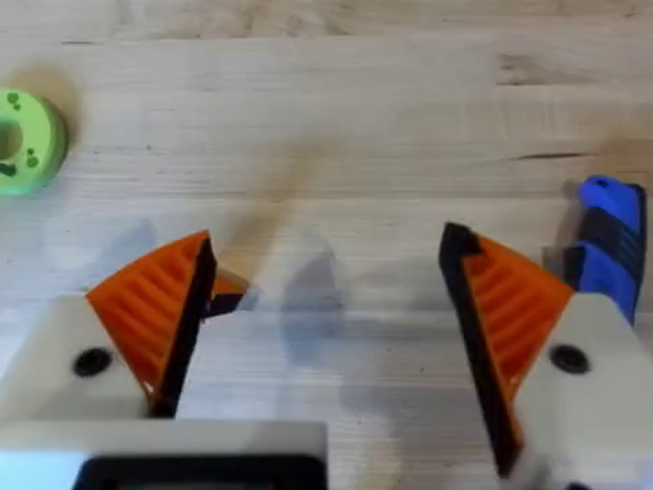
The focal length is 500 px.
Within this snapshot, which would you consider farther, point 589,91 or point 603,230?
point 589,91

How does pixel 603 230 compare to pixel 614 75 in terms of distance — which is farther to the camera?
pixel 614 75

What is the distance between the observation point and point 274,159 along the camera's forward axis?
16.32 inches

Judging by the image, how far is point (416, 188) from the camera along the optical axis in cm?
40.5

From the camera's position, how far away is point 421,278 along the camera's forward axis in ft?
1.293

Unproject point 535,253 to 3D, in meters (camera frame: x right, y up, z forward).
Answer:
(0.163, -0.007, 0.393)

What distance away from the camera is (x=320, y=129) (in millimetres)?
417

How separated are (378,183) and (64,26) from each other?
31.8 cm

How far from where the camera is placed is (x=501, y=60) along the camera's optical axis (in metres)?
0.419

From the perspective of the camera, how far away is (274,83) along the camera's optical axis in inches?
16.72

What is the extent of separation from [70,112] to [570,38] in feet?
1.420

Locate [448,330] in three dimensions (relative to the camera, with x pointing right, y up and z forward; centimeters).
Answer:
(9.4, -6.6, 38.7)

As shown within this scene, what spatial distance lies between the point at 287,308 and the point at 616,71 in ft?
1.092

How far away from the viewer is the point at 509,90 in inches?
16.31

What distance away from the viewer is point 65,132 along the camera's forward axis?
0.426 m

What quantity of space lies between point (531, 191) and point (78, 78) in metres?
0.399

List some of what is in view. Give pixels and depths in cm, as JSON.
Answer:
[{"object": "screwdriver", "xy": [607, 244], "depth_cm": 36.1}]

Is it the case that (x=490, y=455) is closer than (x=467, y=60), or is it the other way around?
(x=490, y=455)
